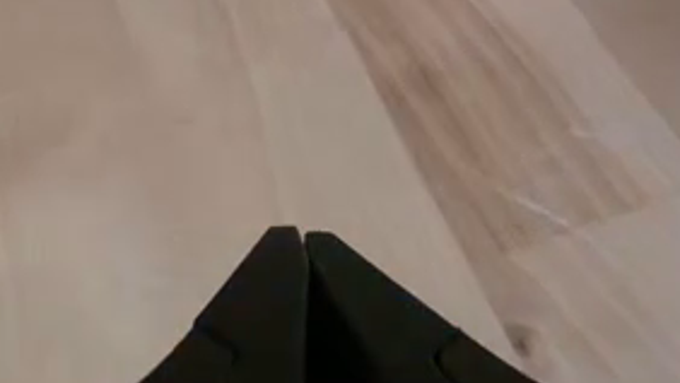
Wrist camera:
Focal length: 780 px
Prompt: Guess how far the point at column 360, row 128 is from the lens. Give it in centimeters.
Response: 16.3

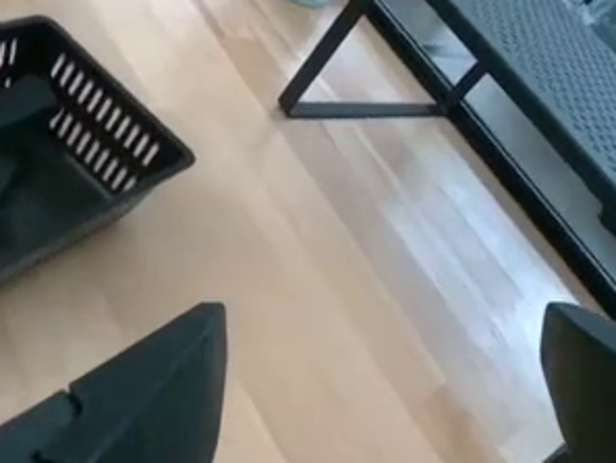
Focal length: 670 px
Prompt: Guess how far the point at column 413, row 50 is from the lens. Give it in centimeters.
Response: 68.7

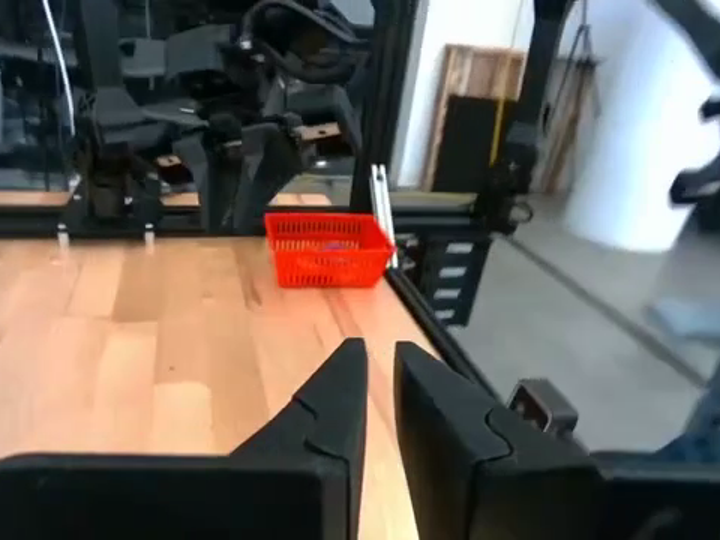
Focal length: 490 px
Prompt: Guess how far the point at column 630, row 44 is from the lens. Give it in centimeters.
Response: 245.5

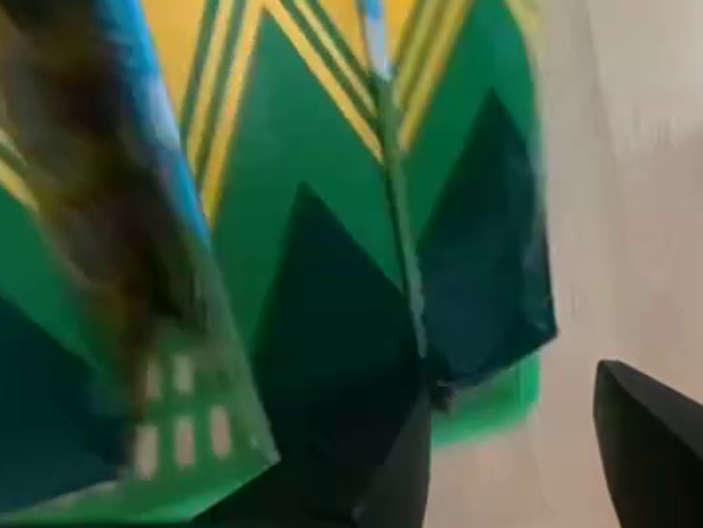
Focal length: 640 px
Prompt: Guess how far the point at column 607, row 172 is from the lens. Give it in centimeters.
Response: 17.9

